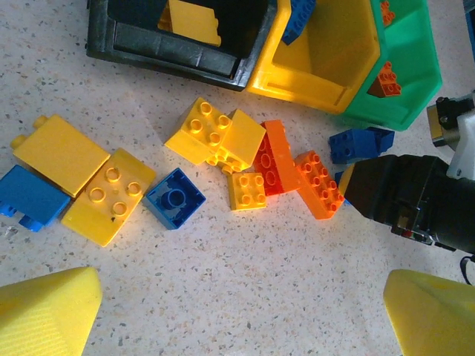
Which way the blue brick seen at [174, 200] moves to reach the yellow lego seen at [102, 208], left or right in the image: left.
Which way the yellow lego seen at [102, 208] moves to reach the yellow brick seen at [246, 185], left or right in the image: right.
